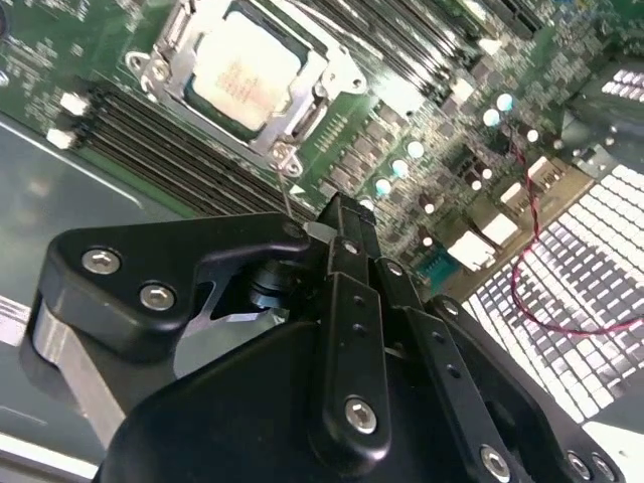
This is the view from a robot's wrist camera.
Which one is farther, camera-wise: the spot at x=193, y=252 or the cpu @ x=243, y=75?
the cpu @ x=243, y=75

